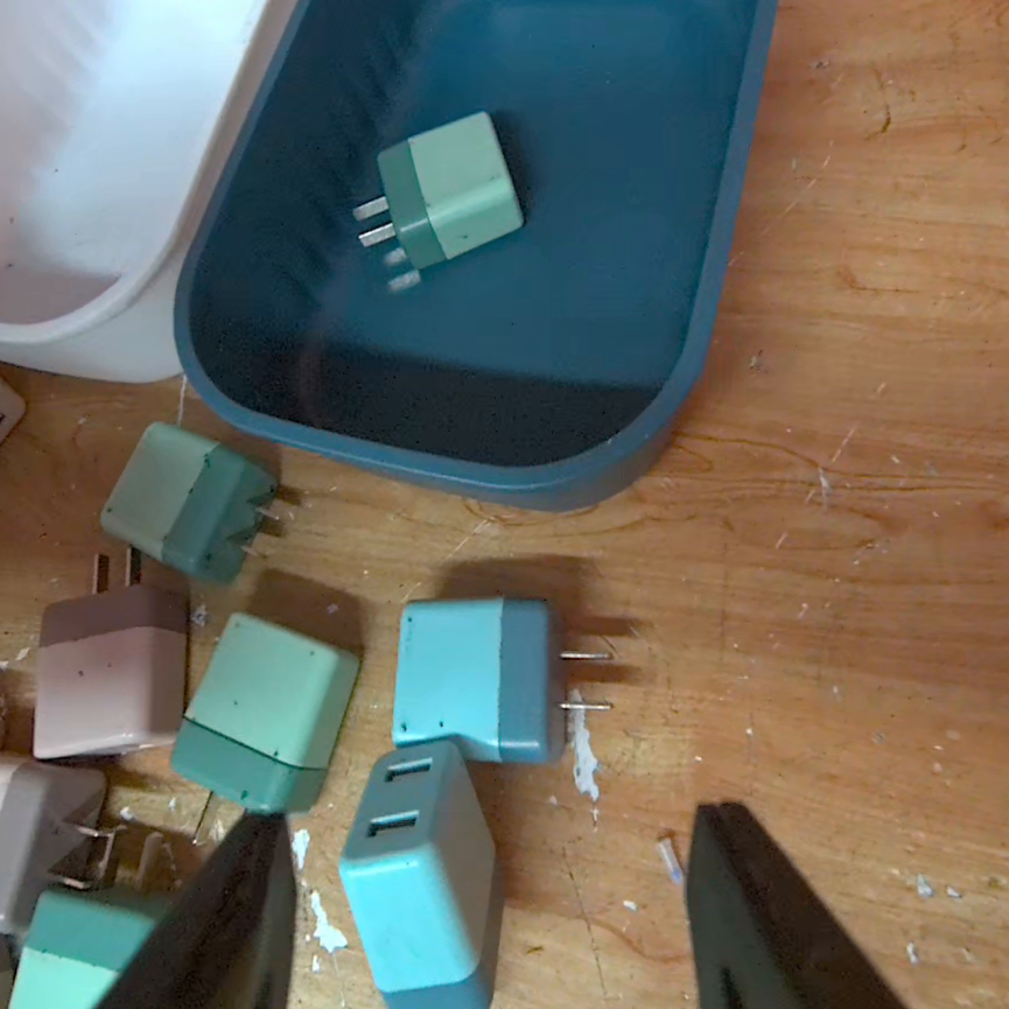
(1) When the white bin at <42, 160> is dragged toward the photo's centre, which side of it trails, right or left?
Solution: Left.
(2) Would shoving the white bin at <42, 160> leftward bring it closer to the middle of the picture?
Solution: No.
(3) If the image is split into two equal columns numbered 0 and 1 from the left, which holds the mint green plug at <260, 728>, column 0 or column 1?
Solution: Column 0.
